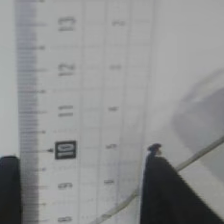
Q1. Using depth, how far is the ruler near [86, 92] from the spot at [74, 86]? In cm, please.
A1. 0.3 cm

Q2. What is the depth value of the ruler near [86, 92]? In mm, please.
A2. 108 mm

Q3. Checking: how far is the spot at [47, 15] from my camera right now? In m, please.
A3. 0.097 m

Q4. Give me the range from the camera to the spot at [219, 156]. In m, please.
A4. 0.388 m

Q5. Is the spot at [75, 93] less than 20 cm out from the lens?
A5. yes

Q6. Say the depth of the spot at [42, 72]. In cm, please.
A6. 10.3 cm

